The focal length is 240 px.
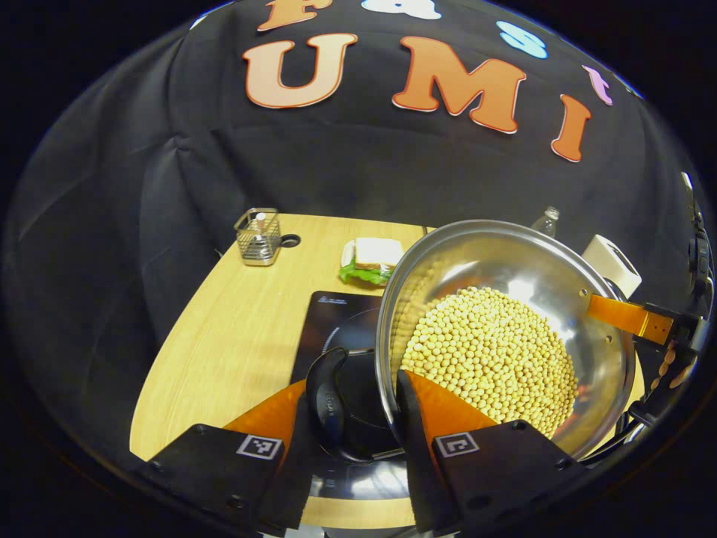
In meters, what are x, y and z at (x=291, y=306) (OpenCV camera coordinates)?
(-0.118, 0.076, 0.406)

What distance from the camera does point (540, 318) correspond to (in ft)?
0.725

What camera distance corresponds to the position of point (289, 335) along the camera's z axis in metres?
0.354

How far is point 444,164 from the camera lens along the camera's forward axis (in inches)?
23.05

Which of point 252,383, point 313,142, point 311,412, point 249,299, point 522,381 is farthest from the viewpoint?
point 313,142

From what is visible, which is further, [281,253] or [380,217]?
[380,217]

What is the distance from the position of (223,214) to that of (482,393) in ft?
2.796

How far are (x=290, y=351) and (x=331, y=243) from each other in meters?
0.334

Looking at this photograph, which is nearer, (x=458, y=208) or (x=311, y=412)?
(x=311, y=412)

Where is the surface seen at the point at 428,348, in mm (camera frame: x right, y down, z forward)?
(60, 77, 188)

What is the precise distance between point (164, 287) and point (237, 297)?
1.296ft

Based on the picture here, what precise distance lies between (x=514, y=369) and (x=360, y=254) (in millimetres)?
373

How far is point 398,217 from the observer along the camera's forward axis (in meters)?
0.719

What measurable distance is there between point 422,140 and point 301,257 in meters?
0.471

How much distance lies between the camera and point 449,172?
0.602 metres

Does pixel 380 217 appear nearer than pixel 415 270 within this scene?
No

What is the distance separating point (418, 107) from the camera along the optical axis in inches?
18.25

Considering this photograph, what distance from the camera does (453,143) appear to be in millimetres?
532

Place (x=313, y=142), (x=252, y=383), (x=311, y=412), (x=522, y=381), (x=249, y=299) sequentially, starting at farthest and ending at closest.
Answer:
(x=313, y=142), (x=249, y=299), (x=252, y=383), (x=522, y=381), (x=311, y=412)

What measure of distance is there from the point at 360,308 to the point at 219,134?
0.706 m

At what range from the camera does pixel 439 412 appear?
0.276 ft

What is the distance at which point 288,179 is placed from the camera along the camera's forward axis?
659 millimetres

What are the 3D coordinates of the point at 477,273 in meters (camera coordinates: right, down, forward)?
(0.131, 0.005, 0.240)
